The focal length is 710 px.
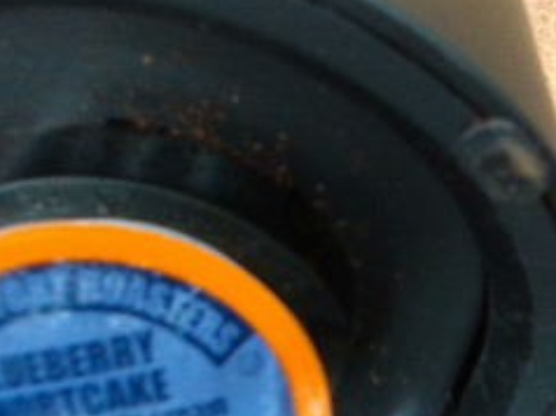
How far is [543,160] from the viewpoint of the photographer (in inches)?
2.73

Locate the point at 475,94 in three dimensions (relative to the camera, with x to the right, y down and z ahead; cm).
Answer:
(1.8, -1.1, 6.6)

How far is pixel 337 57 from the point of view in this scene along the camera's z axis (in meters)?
0.066

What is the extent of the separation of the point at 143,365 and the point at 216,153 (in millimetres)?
26

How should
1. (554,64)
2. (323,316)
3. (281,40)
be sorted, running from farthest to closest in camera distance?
(554,64) → (323,316) → (281,40)

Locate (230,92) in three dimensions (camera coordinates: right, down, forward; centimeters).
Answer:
(-0.5, -1.3, 7.8)

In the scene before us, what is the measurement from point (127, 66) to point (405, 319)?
0.051 m

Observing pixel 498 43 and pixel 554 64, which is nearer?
pixel 498 43

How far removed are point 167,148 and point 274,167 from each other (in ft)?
0.041

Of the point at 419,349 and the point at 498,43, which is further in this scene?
the point at 419,349

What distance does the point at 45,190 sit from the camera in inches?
3.19

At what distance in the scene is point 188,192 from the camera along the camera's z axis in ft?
0.265

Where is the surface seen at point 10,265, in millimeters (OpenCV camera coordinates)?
(-25, 5, 68)

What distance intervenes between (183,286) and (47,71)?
29 mm

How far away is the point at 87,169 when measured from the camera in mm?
81

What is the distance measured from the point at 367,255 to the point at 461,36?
0.034 m

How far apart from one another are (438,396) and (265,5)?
0.072m

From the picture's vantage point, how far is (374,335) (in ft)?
0.337

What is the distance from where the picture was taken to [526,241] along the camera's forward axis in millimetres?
77

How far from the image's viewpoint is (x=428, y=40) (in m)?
0.064

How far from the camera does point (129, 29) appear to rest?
7.4cm

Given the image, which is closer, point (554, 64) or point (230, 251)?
point (230, 251)

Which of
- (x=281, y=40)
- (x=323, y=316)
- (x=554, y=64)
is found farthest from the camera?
(x=554, y=64)
